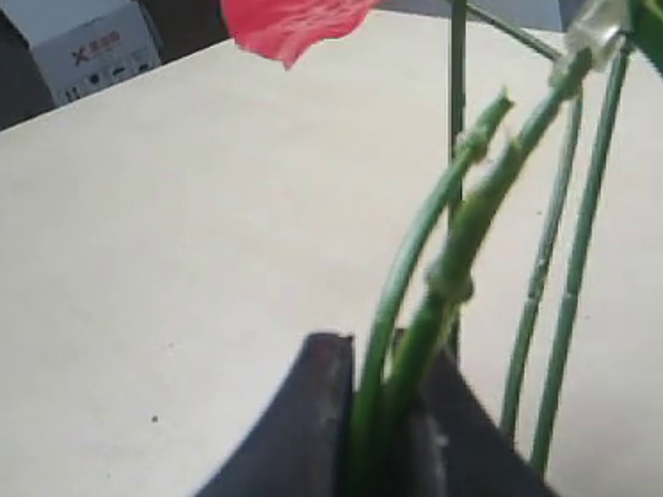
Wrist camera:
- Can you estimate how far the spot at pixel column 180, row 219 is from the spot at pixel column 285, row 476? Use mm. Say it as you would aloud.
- four hundred fifty-six millimetres
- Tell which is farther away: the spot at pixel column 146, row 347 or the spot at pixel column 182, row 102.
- the spot at pixel column 182, row 102
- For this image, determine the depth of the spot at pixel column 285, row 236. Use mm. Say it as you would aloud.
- four hundred eighty-three millimetres
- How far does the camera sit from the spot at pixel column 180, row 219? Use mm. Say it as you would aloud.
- five hundred thirty millimetres
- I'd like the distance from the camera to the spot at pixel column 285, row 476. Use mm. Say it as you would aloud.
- eighty-four millimetres
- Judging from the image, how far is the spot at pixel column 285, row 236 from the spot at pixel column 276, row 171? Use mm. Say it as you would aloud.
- eighty-nine millimetres
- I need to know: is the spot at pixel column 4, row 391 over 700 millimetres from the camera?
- no
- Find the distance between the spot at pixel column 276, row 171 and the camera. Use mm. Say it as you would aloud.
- five hundred sixty millimetres
